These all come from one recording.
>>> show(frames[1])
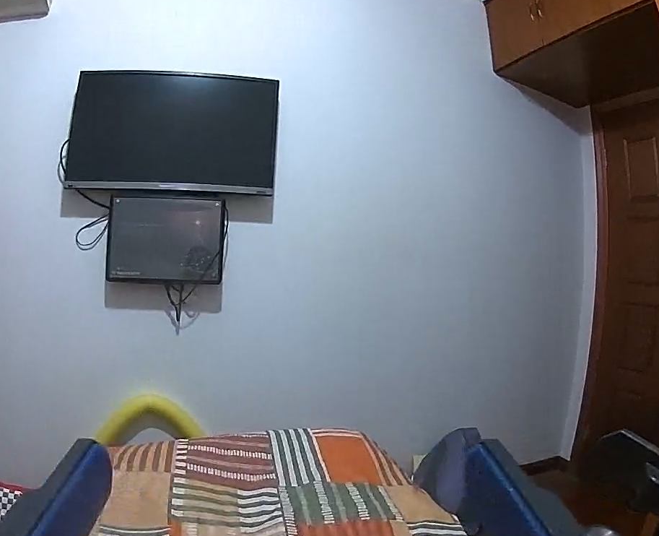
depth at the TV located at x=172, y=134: 139 cm.
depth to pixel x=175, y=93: 140 cm.
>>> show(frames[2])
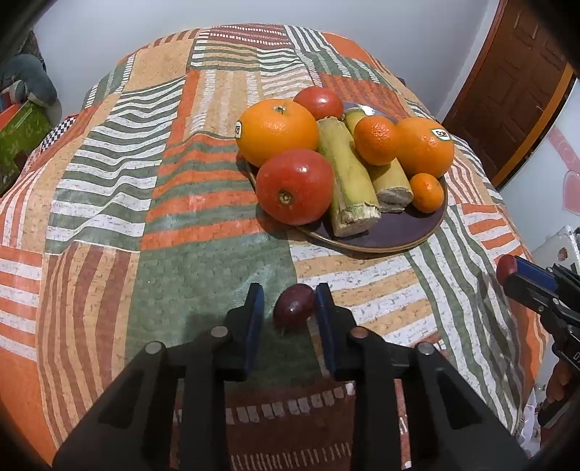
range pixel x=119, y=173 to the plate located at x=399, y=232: 26 cm.
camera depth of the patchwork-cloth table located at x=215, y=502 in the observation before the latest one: 67 cm.
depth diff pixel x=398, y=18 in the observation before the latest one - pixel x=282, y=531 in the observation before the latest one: 115 cm.
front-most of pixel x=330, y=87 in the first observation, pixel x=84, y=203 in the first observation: Pixel x=84, y=203 in the first observation.
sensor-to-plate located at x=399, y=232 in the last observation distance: 16 cm.
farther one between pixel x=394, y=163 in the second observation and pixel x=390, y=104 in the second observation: Pixel x=390, y=104 in the second observation.
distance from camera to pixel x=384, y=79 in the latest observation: 37 cm.
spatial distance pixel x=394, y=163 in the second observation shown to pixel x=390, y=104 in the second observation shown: 23 cm.
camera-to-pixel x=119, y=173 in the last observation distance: 16 cm.
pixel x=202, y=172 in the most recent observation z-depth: 17 cm.
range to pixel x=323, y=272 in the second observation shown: 14 cm.
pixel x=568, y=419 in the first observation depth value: 212 cm.
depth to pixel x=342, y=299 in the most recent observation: 13 cm.
